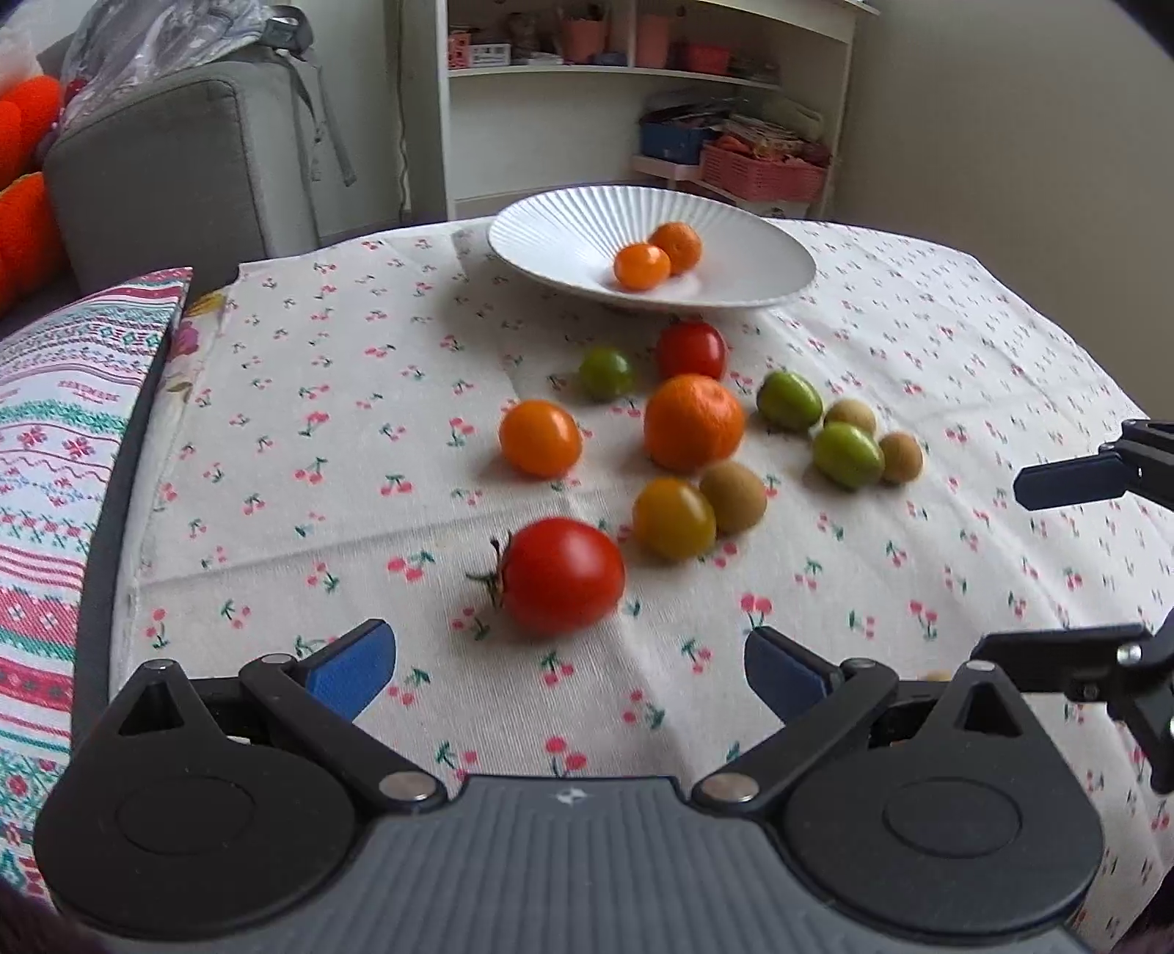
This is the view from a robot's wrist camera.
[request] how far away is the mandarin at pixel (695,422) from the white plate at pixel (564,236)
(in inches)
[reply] 8.4 inches
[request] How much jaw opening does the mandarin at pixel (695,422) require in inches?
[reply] 1.6 inches
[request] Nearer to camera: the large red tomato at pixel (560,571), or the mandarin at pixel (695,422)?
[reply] the large red tomato
